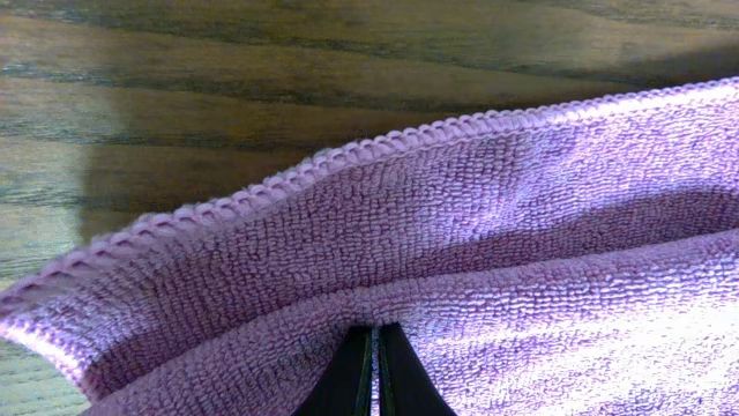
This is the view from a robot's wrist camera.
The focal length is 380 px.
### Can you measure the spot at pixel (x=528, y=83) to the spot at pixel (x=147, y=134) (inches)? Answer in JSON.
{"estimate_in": 3.1}

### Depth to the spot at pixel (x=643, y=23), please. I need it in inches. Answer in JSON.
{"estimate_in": 3.2}

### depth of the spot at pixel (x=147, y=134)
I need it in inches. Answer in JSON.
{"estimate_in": 2.7}

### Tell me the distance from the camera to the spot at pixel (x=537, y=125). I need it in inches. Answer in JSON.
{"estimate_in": 3.3}

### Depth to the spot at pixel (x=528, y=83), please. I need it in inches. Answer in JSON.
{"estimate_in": 3.2}

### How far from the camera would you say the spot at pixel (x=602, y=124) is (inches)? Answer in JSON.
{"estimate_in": 3.5}

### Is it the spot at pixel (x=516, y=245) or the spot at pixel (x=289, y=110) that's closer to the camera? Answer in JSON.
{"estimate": "spot at pixel (x=289, y=110)"}

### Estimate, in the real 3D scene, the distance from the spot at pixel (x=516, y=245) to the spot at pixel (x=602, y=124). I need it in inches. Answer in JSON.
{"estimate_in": 1.4}

